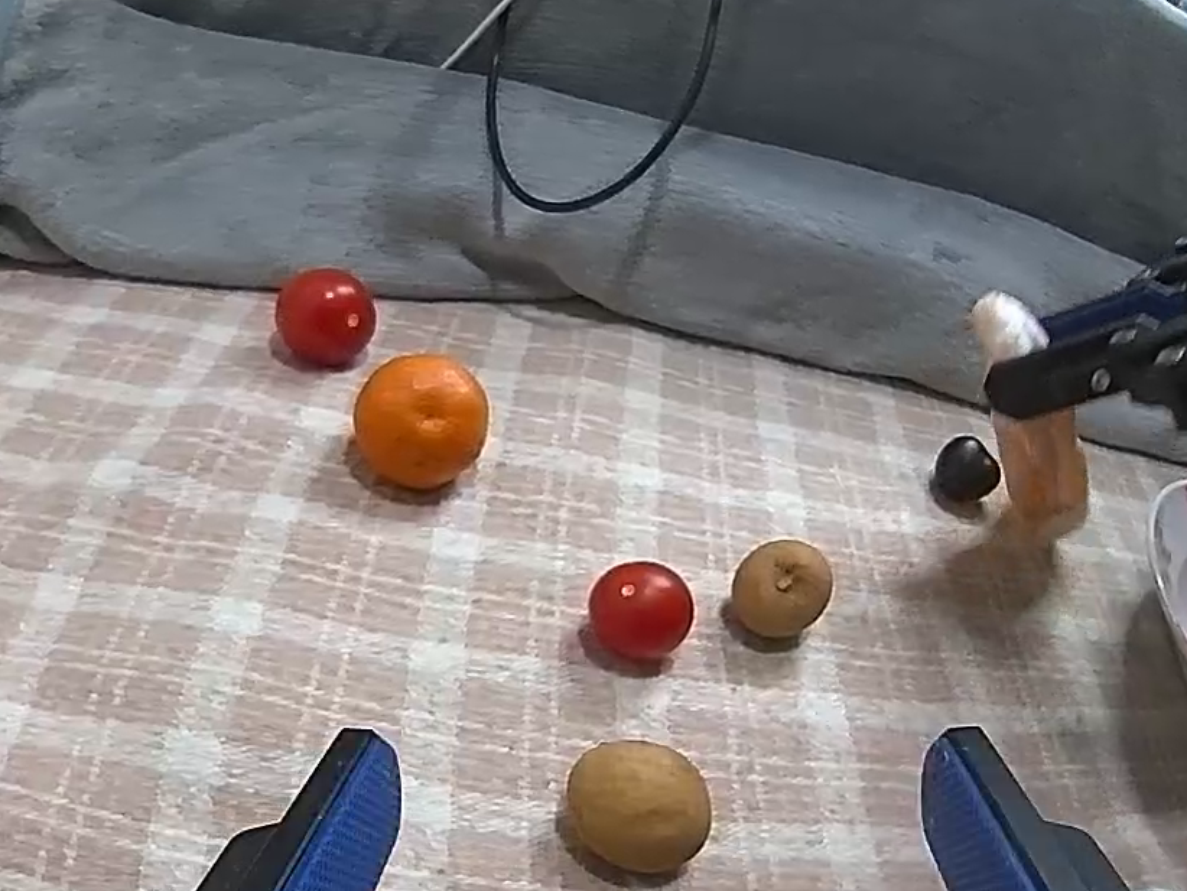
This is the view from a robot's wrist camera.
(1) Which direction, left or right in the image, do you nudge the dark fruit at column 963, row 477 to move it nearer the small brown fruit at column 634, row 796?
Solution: left
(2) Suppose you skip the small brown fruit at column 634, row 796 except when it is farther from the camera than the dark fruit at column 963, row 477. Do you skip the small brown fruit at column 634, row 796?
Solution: yes
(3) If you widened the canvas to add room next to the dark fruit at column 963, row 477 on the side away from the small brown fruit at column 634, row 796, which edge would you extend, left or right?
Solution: right
